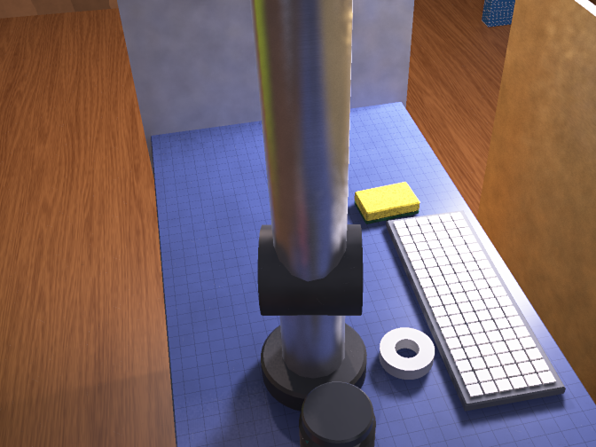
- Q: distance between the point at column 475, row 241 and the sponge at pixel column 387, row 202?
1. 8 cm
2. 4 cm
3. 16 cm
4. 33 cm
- 3
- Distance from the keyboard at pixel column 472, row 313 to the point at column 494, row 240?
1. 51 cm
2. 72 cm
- 2
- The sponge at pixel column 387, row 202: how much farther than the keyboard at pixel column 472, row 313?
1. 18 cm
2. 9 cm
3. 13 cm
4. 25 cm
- 1
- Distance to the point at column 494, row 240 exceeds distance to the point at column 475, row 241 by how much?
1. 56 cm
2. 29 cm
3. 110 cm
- 1
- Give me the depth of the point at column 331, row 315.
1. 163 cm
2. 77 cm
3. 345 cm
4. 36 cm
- 2
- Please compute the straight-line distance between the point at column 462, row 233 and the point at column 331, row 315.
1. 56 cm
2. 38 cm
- 2
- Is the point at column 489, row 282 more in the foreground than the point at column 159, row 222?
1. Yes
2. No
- 1
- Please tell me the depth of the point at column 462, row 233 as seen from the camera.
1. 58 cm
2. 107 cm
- 2
